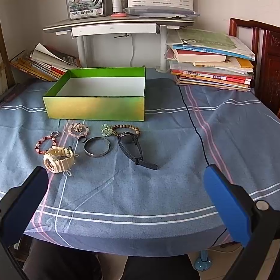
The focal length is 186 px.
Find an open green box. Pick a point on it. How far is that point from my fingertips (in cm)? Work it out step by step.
Where the fingertips would meet: pixel (128, 165), depth ≈ 12.9 cm
Open green box: pixel (96, 107), depth ≈ 46.8 cm
Forward = object depth - fingertip depth = 46.8 - 12.9 = 33.9 cm
Right of the fingertips ≈ -7.8 cm
Down from the fingertips ≈ -5.3 cm
Distance = √(forward² + right² + down²) = √(33.9² + (-7.8)² + (-5.3)²) = 35.2 cm
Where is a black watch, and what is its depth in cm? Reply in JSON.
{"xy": [134, 147], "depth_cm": 40.5}
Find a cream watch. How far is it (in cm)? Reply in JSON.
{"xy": [57, 158], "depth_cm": 34.7}
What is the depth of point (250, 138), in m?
0.392
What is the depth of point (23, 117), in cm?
51.3
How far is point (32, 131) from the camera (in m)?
0.464
